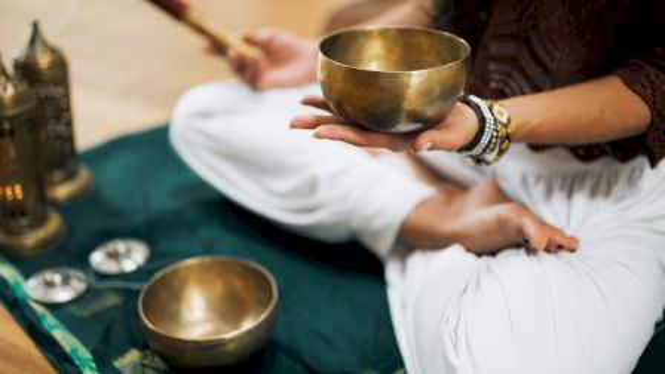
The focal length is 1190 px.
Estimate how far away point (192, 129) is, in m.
1.539
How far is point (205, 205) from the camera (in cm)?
157.2
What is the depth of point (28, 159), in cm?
139.3
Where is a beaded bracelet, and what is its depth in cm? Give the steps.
Pixel: (489, 131)
Opposite edges: (487, 100), (489, 163)
Size in pixels = √((489 - 487)² + (163 - 100)²) = 63 px
Actual size ≈ 6.2 cm
Distance from the camera = focal length × actual size / size in pixels = 1190 × 6.2 / 63 = 117.1 cm
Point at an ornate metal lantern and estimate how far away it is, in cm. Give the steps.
Pixel: (54, 117)
Opposite edges: (33, 23), (71, 199)
Size in pixels = √((71 - 33)² + (199 - 23)²) = 180 px
Actual size ≈ 22.7 cm
Distance from the camera = focal length × actual size / size in pixels = 1190 × 22.7 / 180 = 150.1 cm
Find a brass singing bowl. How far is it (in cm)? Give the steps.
Pixel: (392, 76)
Opposite edges: (319, 76), (465, 76)
Size in pixels = 465 - 319 = 146 px
Actual size ≈ 13.5 cm
Distance from the camera = focal length × actual size / size in pixels = 1190 × 13.5 / 146 = 110.0 cm
